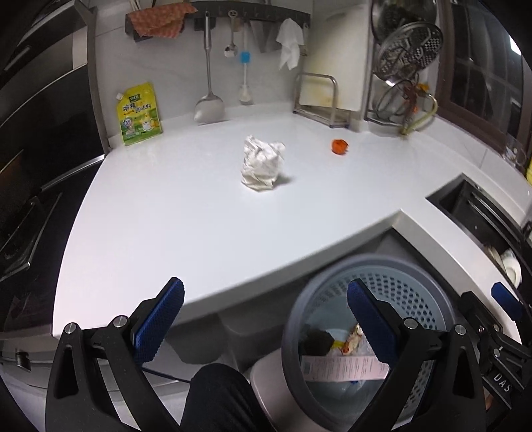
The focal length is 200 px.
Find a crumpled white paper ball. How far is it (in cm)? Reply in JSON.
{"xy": [261, 164], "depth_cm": 25.4}
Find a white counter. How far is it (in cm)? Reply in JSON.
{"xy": [186, 226], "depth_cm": 22.7}
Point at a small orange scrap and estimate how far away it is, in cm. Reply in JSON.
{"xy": [339, 146], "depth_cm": 38.8}
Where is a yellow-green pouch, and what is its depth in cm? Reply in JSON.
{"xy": [138, 115], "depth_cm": 46.1}
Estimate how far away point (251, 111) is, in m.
0.645
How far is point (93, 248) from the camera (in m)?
0.192
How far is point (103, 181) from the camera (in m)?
0.321
